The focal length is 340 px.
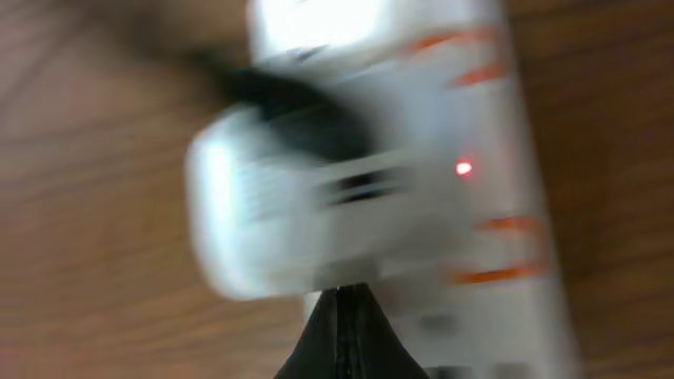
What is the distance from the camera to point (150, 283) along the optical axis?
16.1 cm

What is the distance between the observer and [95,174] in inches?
6.96

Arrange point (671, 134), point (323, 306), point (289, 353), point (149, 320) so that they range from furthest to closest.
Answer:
point (149, 320), point (289, 353), point (671, 134), point (323, 306)

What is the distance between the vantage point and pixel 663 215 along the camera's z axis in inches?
3.84

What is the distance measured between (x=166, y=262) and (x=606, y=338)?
0.169 m

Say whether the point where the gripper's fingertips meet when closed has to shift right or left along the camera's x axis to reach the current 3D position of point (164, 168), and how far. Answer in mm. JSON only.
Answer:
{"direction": "left", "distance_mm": 80}

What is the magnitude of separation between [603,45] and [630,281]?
7.2 cm

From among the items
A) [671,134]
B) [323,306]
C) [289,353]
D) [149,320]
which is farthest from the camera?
[149,320]

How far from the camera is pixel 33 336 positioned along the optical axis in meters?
0.186

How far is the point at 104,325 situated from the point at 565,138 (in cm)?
21.5

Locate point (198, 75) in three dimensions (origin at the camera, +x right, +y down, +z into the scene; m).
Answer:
(-0.063, -0.052, 0.158)

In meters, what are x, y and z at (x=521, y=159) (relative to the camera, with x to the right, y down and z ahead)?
(0.059, -0.009, 0.107)

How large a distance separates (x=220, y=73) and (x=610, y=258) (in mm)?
161

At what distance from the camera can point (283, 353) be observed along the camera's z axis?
0.448 feet

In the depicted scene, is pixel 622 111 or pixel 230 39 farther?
pixel 230 39

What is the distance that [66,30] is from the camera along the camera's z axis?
190 millimetres

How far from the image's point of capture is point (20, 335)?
19.0 cm

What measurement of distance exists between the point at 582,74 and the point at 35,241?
0.268m

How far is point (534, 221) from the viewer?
0.108 m

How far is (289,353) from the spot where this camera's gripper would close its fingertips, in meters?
0.054

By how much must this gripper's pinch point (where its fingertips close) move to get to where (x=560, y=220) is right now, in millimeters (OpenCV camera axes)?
(71, -25, 11)

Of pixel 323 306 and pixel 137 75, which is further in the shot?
pixel 137 75

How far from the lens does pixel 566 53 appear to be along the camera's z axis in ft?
0.353

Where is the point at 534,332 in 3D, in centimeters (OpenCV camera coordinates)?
(5.8, 4.1, 9.7)

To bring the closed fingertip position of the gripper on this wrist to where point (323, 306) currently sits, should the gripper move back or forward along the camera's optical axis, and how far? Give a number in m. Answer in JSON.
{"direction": "back", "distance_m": 0.017}

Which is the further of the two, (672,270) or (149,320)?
(149,320)
